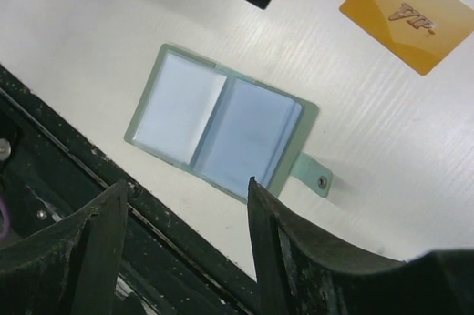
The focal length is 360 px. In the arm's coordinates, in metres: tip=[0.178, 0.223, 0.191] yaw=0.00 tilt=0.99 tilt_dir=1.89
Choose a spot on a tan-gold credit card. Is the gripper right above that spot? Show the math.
Tan-gold credit card: at (420, 22)
Spot straight below the gripper: (281, 175)
Gap right in the image ~ 0.107 m
Gap up in the image ~ 0.115 m
Image right, in the arm's axes = (cos(yaw), sin(yaw)) = (cos(0.00), sin(0.00)) = (1.000, 0.000)
Image up, in the arm's axes = (-sin(yaw), cos(yaw)) = (0.000, 1.000)
Move = gap right * image right + gap up * image up = 0.107 * (1.000, 0.000) + 0.115 * (0.000, 1.000) = (0.107, 0.115) m
Goal = tip + move = (0.178, 0.223) + (0.107, 0.115) = (0.285, 0.338) m
Length of the move = sqrt(0.107**2 + 0.115**2) = 0.157 m
Lined up (within 0.02 m)? 0.157 >= 0.02, so no
